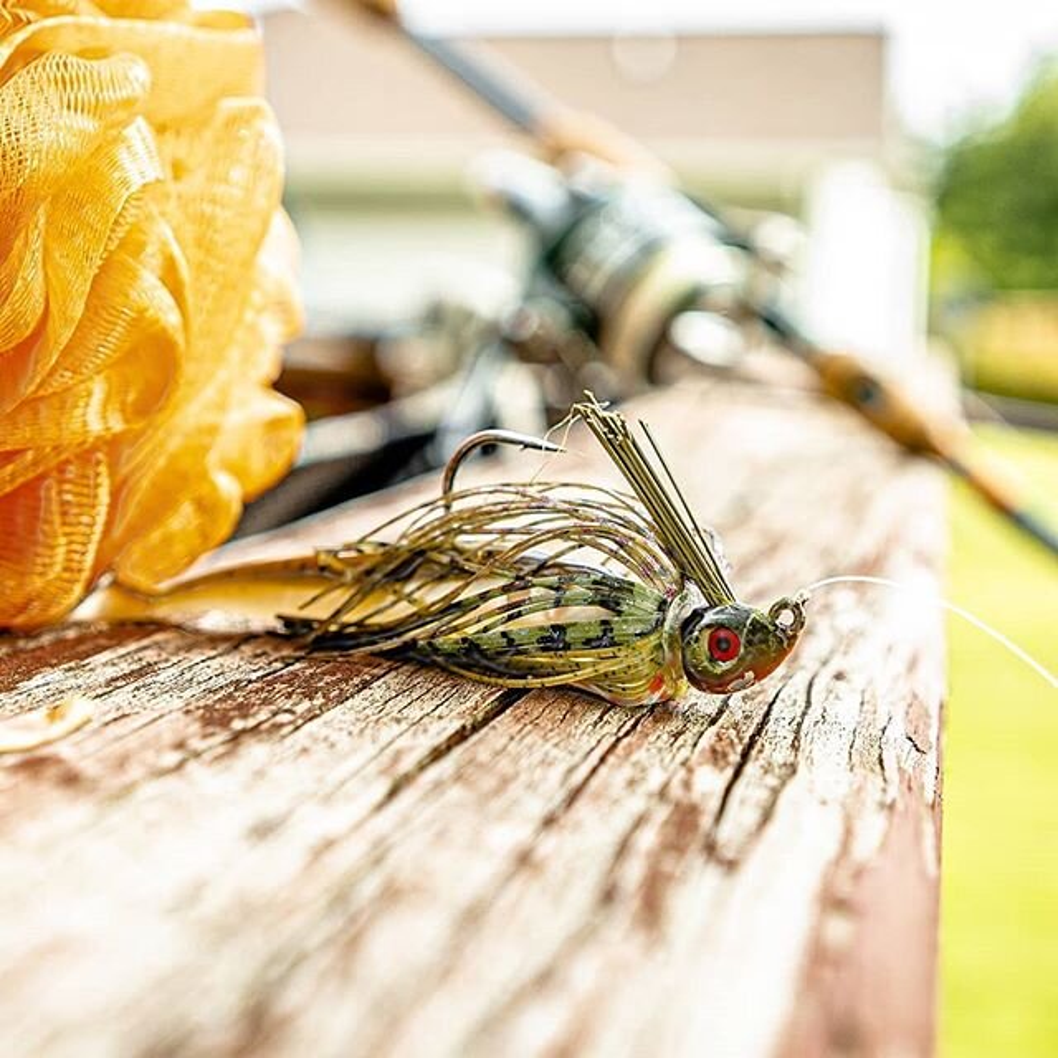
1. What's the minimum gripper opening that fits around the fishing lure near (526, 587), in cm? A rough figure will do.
~4 cm
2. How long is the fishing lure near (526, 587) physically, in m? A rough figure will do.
~0.11 m
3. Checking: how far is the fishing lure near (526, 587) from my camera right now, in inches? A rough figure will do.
~15 in
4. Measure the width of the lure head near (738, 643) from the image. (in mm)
~12 mm
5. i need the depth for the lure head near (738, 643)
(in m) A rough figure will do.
~0.37 m
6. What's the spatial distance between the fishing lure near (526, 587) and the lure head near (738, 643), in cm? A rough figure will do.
~4 cm
